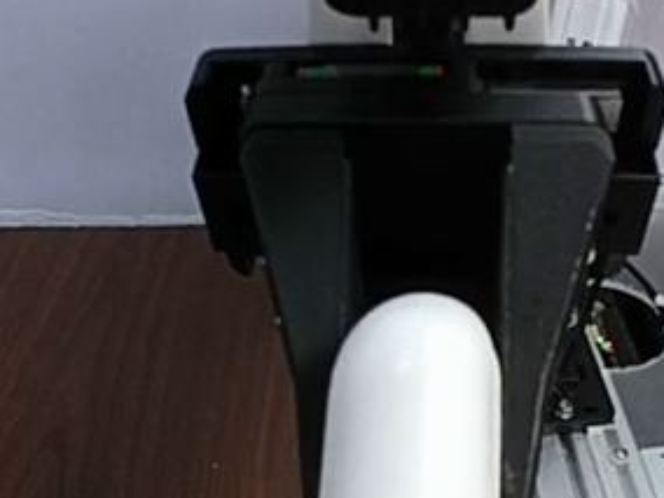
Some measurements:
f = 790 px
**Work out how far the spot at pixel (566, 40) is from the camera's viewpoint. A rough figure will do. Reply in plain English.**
From the lens, the spot at pixel (566, 40) is about 43 cm away.

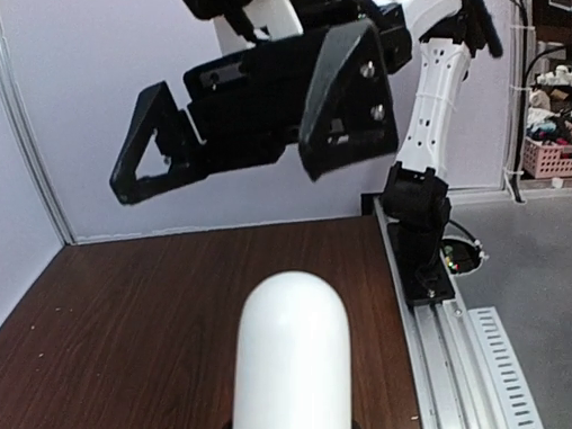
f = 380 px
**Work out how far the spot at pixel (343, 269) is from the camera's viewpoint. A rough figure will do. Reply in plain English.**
From the lens, the spot at pixel (343, 269) is about 56 cm away.

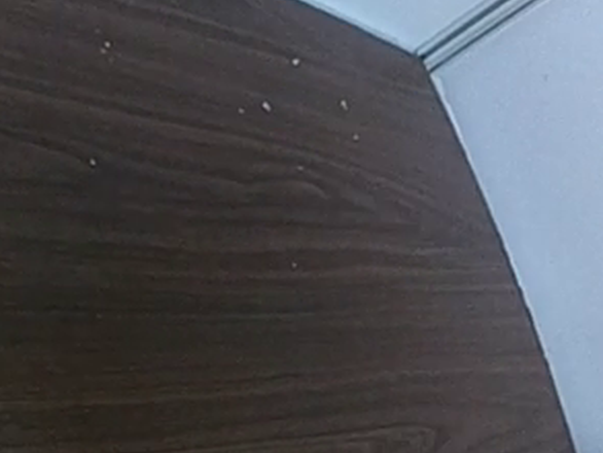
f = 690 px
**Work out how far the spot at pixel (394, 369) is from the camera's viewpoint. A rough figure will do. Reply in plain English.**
From the lens, the spot at pixel (394, 369) is about 47 cm away.

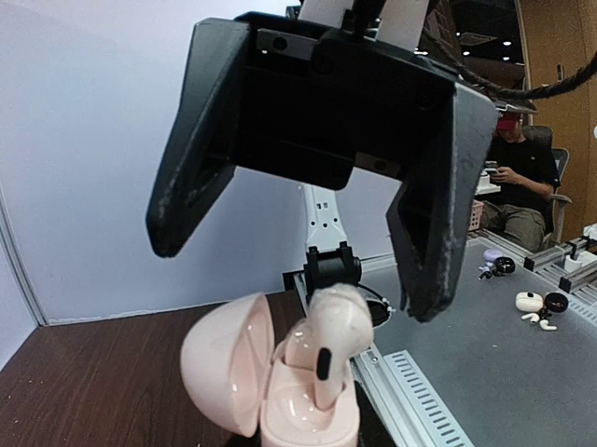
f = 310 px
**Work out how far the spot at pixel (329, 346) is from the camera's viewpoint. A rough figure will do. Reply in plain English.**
From the lens, the spot at pixel (329, 346) is about 6 cm away.

